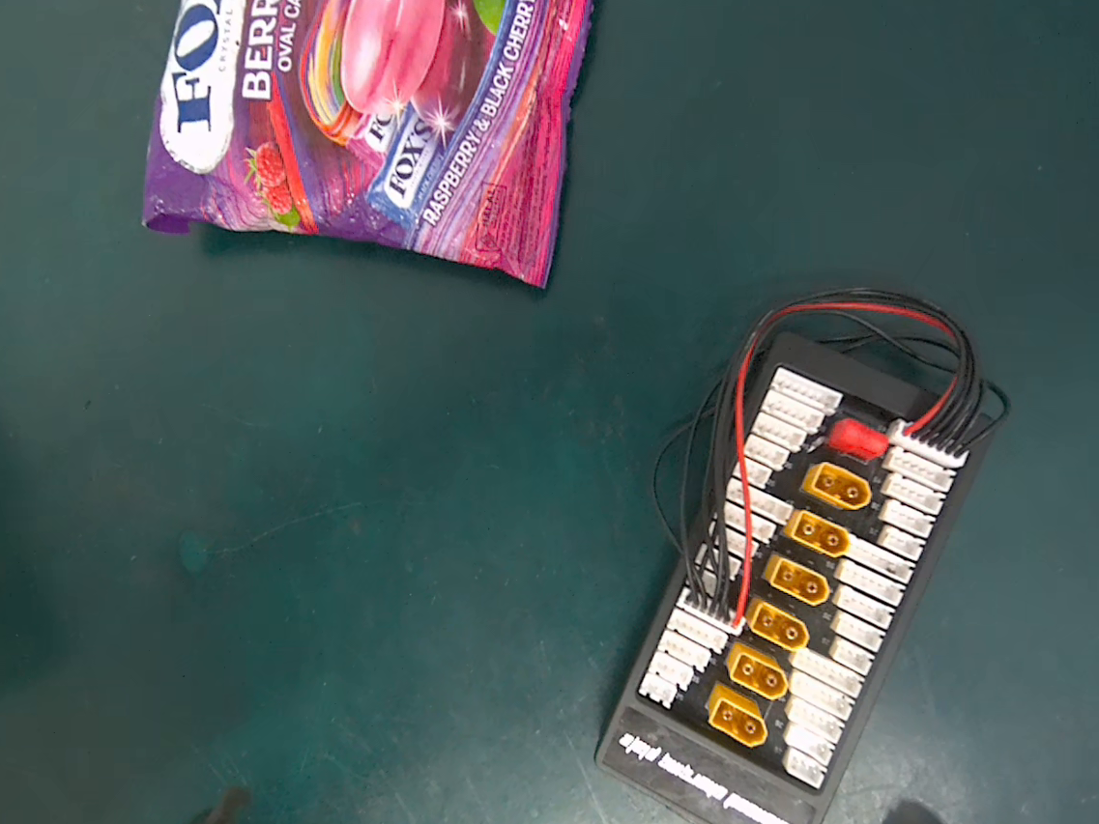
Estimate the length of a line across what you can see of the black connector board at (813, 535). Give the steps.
Actual span ≈ 13.6 cm
Edges: (689, 820), (885, 373)
Span in pixels = √((885 - 689)² + (820 - 373)²) = 488 px
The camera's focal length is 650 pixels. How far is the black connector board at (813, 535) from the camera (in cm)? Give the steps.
Depth = focal length · actual span / span in pixels = 650 · 13.6 / 488 = 18.1 cm
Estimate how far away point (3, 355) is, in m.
0.265
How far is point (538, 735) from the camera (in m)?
0.222
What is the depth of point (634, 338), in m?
0.224
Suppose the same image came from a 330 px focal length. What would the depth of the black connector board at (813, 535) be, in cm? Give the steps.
Depth = focal length · actual span / span in pixels = 330 · 13.6 / 488 = 9.2 cm
